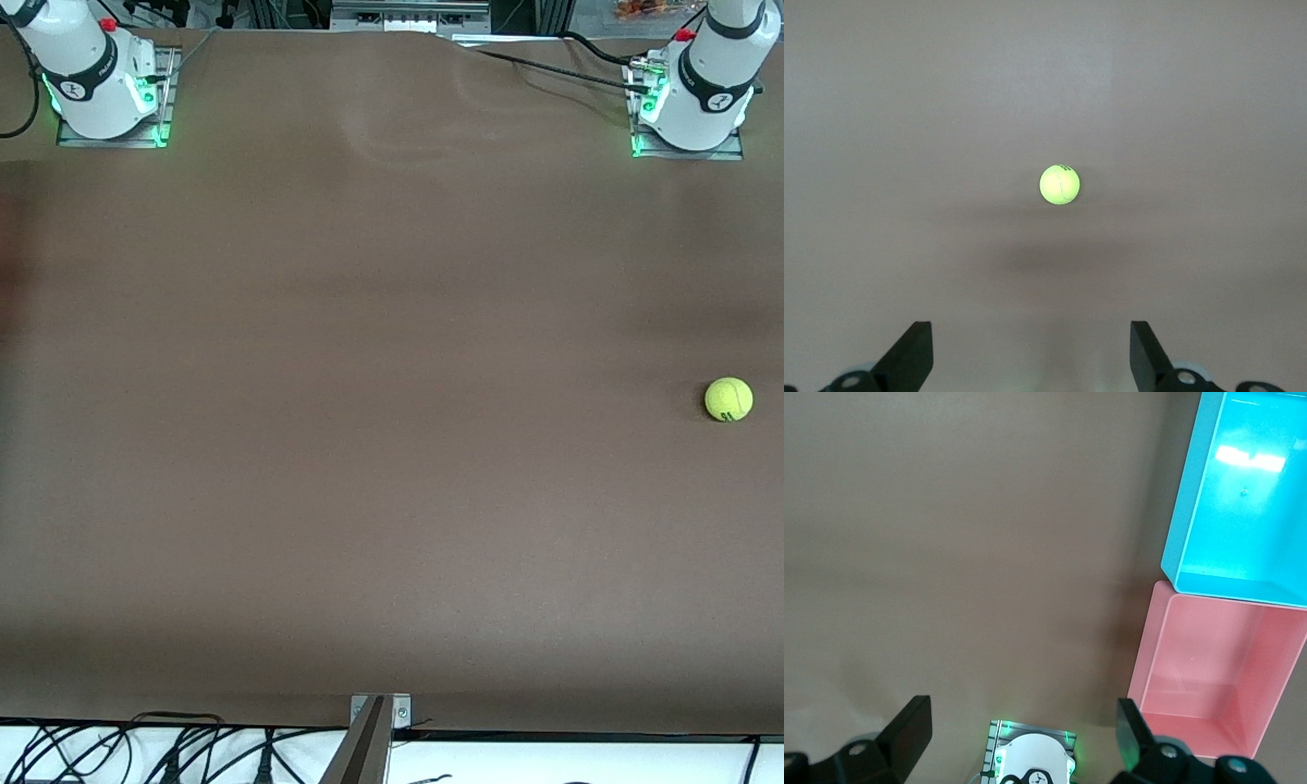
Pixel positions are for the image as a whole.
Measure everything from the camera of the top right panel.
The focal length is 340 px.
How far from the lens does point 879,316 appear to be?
658 millimetres

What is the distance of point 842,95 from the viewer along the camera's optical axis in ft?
1.890

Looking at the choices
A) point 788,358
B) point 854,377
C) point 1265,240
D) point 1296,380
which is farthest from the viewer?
point 788,358

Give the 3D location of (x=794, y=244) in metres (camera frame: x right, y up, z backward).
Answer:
(-0.471, -0.090, -0.636)

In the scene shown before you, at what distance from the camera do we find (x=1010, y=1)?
1.748 ft

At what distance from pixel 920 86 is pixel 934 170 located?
5.59 inches

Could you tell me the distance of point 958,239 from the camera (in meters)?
0.618

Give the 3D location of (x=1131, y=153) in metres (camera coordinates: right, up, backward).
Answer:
(0.146, 0.072, -0.572)

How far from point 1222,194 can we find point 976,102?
0.450 m

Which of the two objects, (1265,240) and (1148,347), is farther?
(1265,240)

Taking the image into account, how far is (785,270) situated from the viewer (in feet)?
2.125

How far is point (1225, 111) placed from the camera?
55.0 cm

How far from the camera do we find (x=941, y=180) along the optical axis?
597mm

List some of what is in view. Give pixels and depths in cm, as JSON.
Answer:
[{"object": "ball", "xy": [1059, 184], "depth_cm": 53.2}]

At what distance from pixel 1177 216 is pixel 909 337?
0.533 m

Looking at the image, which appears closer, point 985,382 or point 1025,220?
point 1025,220

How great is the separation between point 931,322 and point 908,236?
0.589ft

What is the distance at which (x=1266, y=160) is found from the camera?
562mm
